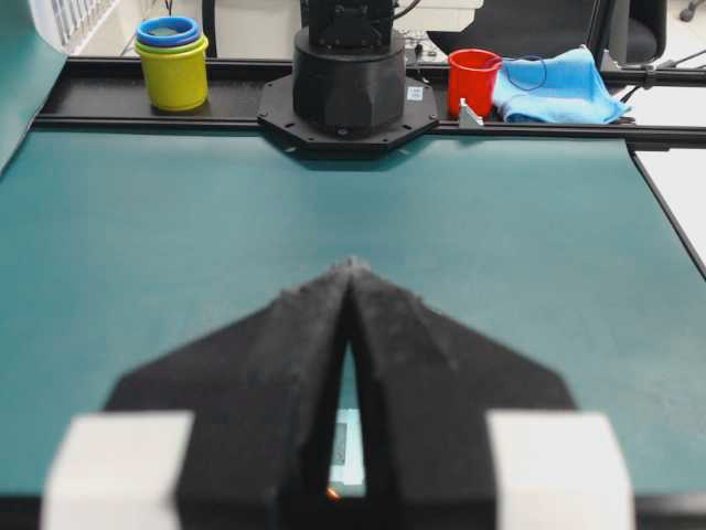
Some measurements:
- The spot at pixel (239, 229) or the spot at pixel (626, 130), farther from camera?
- the spot at pixel (626, 130)
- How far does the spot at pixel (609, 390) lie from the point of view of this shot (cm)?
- 51.9 cm
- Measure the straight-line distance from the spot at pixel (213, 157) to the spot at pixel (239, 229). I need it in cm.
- 17.2 cm
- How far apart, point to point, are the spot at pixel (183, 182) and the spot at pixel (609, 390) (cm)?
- 49.5 cm
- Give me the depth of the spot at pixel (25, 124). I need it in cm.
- 84.8 cm
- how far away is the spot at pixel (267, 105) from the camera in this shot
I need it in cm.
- 86.5 cm
